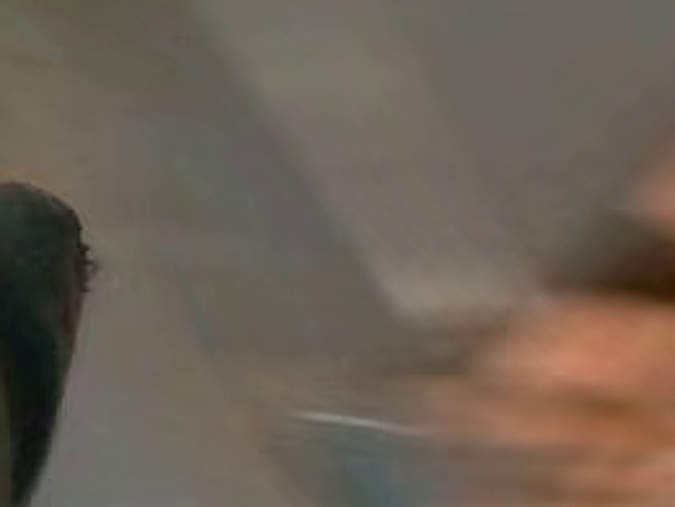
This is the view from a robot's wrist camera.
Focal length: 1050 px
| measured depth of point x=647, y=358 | 892 millimeters. |
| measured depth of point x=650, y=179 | 821 millimeters. |
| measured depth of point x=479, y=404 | 845 millimeters. |
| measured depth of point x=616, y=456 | 913 millimeters. |
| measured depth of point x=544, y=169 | 773 millimeters. |
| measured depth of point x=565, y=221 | 800 millimeters. |
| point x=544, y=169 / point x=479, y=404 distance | 200 millimeters. |
